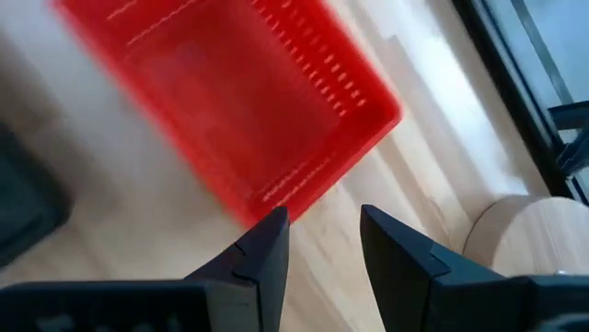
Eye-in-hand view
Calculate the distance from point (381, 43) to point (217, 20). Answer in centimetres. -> 13.7 centimetres
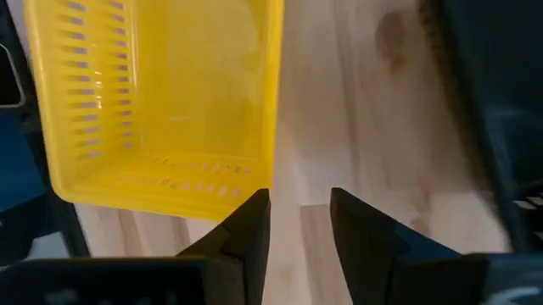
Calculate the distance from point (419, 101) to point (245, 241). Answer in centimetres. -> 14.8 centimetres
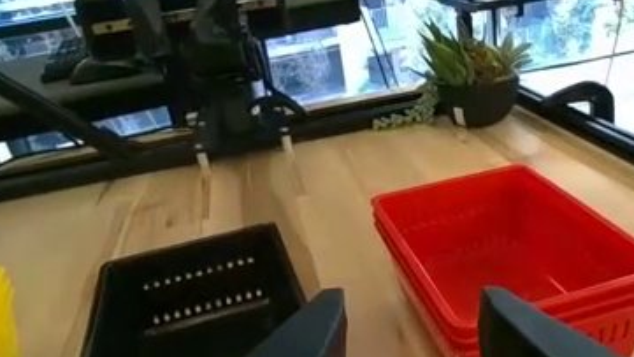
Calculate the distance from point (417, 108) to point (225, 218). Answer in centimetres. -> 31.9 centimetres
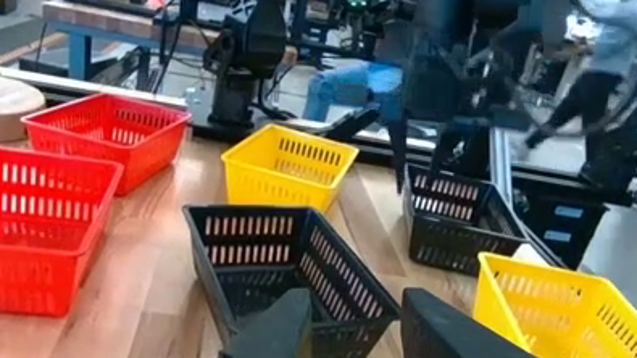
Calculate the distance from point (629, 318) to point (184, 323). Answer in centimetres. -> 32.9 centimetres
